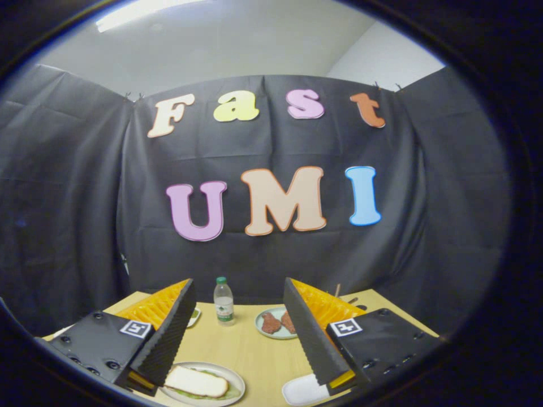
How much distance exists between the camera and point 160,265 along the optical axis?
2.503 ft

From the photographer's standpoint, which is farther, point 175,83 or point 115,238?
point 175,83

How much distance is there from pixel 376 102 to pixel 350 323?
1.28 meters

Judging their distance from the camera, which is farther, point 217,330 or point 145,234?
point 145,234

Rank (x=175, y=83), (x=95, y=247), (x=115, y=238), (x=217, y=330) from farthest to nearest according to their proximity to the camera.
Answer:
(x=175, y=83) → (x=115, y=238) → (x=95, y=247) → (x=217, y=330)

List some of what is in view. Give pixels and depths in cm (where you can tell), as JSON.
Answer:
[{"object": "light wooden table", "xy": [240, 350]}, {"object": "white bread slice", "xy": [195, 381]}, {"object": "small round plate", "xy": [259, 323], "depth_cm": 51.0}, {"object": "clear plastic bottle", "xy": [223, 302]}, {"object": "round white plate", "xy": [231, 376]}]

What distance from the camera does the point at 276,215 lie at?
0.80 meters

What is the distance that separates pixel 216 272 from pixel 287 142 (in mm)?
764

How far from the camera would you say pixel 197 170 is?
2.648ft

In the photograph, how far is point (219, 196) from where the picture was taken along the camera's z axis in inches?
31.49

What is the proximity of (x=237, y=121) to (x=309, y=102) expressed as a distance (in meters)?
0.41

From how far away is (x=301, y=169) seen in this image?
81.5cm

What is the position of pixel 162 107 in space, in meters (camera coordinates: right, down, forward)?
(-0.622, -0.678, 0.827)

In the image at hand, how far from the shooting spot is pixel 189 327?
45.7 centimetres

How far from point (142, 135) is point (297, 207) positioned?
3.109ft

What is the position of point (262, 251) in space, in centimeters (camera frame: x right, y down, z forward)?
(-3.5, 24.1, 78.4)

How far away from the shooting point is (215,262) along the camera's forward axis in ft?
2.56

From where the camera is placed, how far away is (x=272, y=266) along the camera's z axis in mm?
778
